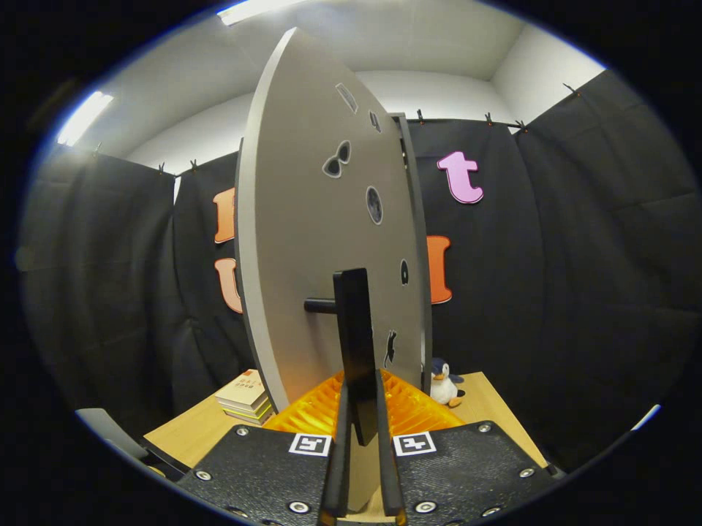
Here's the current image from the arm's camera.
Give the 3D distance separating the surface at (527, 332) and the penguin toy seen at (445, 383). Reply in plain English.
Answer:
It's about 49.4cm.
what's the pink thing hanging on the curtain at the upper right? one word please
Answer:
letter
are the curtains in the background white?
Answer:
no, the curtains are black.
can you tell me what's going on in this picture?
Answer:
a gripper with orange fingers is reaching toward a black handle on a big grey door-like panel covered in stickers, with black curtains and colourful letters behind it.
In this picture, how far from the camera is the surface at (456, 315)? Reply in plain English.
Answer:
Roughly 83.8cm from the viewpoint.
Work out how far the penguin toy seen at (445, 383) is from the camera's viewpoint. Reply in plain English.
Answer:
The camera is 57.3cm from the penguin toy seen at (445, 383).
